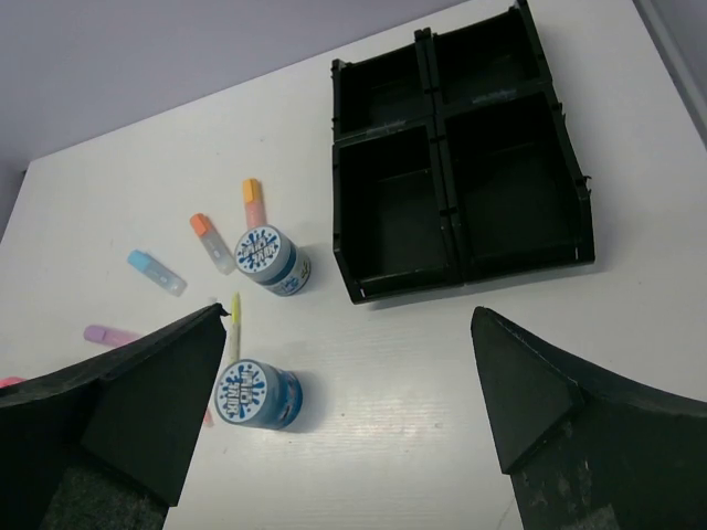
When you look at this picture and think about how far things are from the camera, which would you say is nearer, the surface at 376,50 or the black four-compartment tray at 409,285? The black four-compartment tray at 409,285.
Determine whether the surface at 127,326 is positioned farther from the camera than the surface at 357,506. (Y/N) Y.
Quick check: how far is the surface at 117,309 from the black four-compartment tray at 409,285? 44.7 centimeters.
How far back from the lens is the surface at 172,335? 11.3 centimeters.
